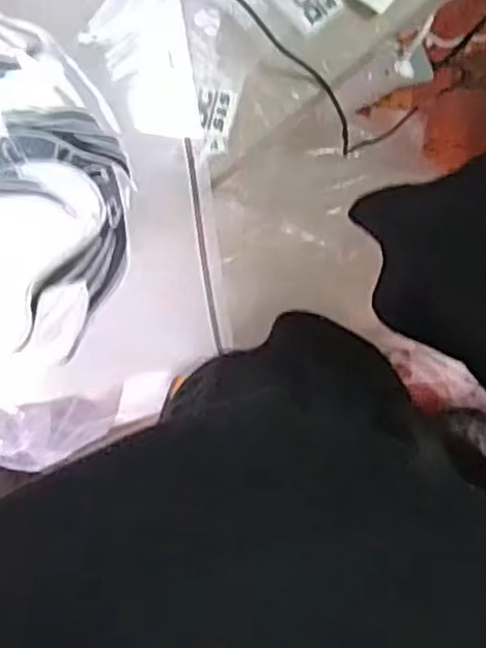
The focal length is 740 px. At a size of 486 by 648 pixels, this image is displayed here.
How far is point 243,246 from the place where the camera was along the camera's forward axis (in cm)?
67.1

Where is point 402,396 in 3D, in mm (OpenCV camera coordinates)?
(111, 47, 535)

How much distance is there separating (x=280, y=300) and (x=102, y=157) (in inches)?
9.29

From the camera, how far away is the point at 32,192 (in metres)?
0.530

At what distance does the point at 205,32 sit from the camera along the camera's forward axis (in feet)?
1.826

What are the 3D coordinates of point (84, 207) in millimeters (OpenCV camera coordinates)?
(-117, -87, 546)

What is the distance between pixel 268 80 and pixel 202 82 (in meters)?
0.053

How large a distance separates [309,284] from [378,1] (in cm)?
27.7

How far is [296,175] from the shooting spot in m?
0.788

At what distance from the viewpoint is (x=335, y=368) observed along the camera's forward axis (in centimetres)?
54.8

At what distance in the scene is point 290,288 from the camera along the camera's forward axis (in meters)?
0.709

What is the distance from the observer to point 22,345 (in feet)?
1.771

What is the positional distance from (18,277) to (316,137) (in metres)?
0.397

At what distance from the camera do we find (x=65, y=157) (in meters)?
0.537

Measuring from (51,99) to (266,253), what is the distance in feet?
0.817

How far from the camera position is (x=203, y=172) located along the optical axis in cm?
57.4

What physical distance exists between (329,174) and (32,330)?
0.378 meters

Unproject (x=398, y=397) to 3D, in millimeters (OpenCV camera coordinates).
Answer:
(108, 48, 536)
